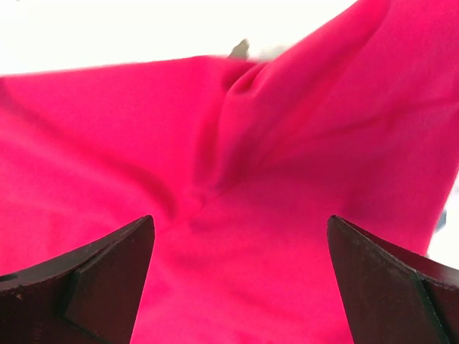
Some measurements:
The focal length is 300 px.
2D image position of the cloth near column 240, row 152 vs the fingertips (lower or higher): higher
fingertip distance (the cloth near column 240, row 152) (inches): 1.6
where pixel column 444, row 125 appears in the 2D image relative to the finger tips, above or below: above
